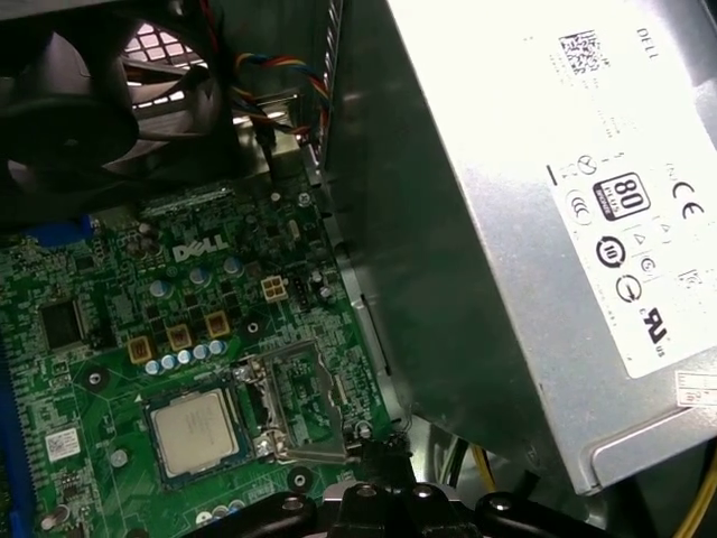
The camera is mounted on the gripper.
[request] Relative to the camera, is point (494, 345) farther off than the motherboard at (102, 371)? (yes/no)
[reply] no
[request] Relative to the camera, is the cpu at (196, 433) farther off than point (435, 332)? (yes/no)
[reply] yes
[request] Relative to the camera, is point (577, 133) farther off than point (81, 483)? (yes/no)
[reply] no
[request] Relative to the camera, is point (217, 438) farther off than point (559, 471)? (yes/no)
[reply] yes
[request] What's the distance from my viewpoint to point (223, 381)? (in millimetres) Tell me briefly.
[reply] 208 mm from the camera.
